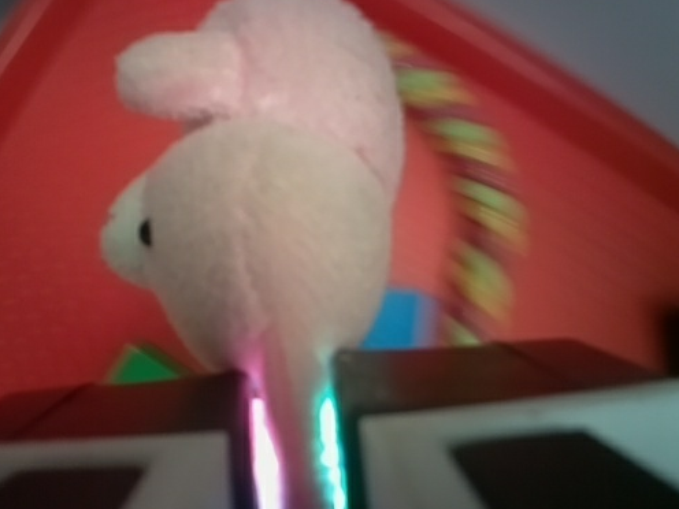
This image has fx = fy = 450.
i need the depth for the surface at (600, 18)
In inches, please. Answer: Looks like 8.3 inches.
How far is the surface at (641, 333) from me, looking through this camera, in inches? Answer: Its depth is about 8.1 inches.
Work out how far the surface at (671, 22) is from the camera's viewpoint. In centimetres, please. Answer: It's about 21.8 centimetres away.
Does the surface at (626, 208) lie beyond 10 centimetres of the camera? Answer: Yes.
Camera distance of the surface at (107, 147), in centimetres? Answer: That's 17.1 centimetres.
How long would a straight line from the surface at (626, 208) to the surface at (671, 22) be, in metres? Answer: Just about 0.103 metres.
